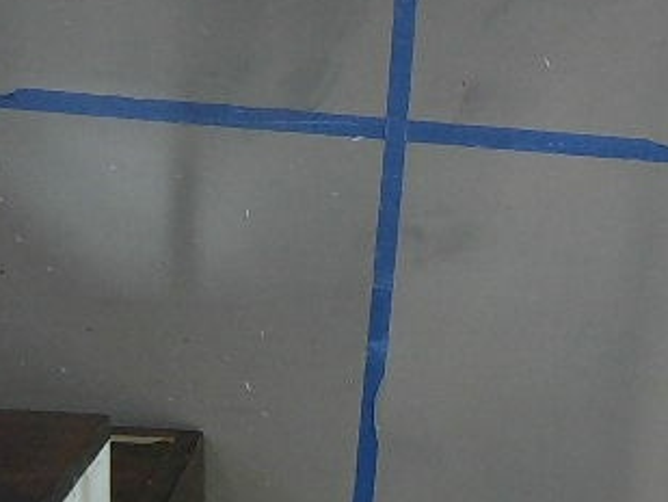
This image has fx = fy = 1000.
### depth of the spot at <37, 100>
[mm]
467 mm

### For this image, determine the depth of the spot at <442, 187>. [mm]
462 mm

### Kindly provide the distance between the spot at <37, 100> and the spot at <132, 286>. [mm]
95 mm

